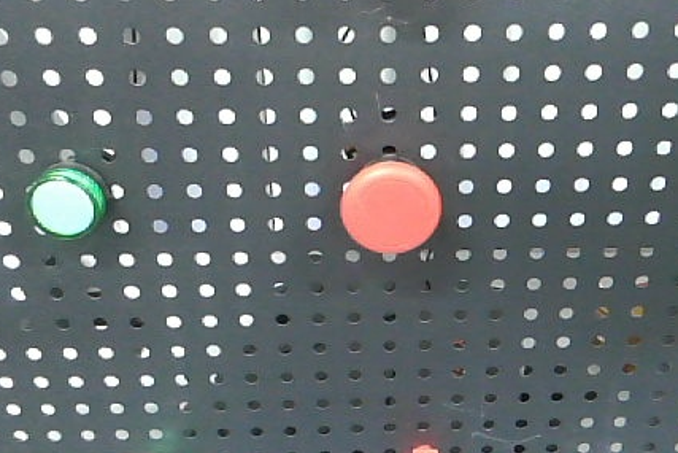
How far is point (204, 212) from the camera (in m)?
0.321
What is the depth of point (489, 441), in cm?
38.2
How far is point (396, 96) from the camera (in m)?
0.302
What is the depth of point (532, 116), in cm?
30.6
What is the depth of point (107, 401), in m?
0.364
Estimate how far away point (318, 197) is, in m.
0.321
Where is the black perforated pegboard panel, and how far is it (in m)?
(269, 224), 0.325 m
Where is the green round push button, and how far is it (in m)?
(64, 201), 0.304 m
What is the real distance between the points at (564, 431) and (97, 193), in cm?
24.1
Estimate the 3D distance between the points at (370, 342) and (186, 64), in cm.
14.4
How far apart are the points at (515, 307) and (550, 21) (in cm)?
12.5
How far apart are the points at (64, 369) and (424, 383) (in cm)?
16.5
